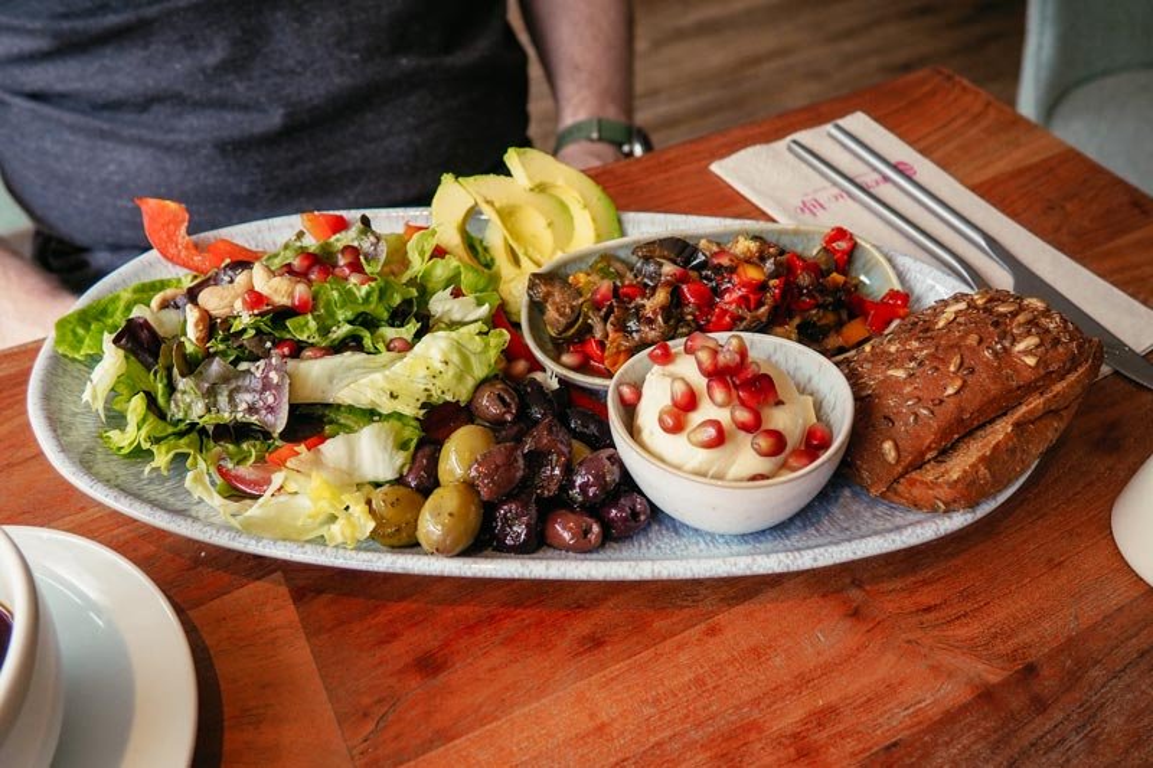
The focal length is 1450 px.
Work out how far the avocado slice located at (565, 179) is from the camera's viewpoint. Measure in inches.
Looks like 25.1 in.
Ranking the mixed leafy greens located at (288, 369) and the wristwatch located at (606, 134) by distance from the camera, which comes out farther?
The wristwatch is farther.
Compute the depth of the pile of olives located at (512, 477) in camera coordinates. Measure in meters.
I'd estimate 0.508 m.
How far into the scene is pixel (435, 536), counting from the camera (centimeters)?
Roughly 49.4 cm.
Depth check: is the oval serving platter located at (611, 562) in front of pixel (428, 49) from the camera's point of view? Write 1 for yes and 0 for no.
1
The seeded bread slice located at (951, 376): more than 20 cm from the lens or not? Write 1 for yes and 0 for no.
1
